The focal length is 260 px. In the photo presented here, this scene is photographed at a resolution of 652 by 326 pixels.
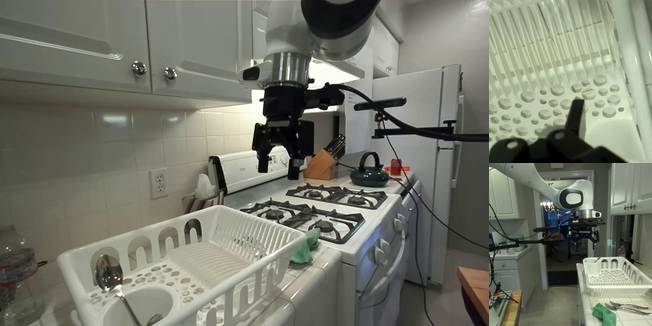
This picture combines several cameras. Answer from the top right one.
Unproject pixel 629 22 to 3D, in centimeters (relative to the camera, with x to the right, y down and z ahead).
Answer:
(6.6, -6.6, 29.0)

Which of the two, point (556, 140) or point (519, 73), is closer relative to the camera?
point (556, 140)

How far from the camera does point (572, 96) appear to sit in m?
0.469

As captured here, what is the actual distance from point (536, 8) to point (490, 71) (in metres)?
0.139

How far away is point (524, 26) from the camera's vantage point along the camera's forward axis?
0.426m

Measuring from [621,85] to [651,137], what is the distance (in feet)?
0.360

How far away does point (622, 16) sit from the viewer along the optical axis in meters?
0.286

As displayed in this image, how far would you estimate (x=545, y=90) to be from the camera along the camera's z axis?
46.6cm

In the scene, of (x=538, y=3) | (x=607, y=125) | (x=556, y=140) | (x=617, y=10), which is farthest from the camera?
(x=607, y=125)

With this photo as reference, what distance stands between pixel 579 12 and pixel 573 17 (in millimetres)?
15

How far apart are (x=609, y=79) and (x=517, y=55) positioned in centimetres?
15.6

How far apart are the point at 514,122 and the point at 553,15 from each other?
216 millimetres

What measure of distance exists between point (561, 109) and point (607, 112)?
84mm

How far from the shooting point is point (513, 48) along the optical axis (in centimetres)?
44.7

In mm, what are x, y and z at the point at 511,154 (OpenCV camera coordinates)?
(-22, 28, 106)

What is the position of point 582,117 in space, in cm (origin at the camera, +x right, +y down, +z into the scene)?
(0.6, 1.9, 13.9)

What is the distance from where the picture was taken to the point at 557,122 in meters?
0.500

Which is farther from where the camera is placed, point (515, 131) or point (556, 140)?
point (515, 131)

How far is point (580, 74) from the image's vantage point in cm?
44.3

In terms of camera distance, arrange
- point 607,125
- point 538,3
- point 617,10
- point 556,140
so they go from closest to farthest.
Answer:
point 556,140 → point 617,10 → point 538,3 → point 607,125

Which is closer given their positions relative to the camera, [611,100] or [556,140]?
[556,140]

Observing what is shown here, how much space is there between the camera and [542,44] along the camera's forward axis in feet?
1.432

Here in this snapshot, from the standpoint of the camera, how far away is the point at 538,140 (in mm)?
124
